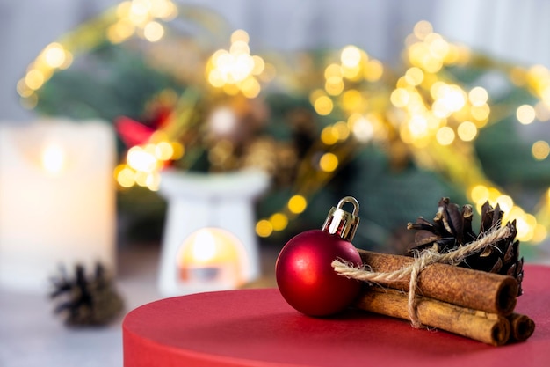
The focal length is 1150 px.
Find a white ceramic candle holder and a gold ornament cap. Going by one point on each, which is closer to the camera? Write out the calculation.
White ceramic candle holder: at (209, 231), depth ≈ 92.2 cm
Gold ornament cap: at (343, 219), depth ≈ 50.3 cm
Depths: 50.3 < 92.2
Closer to the camera: gold ornament cap
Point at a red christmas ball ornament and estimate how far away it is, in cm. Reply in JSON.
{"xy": [316, 265], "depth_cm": 49.1}
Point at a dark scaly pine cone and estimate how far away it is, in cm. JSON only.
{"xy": [463, 234], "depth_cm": 50.6}
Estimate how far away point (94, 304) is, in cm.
79.6
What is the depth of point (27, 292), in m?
0.89
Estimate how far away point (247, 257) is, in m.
0.92
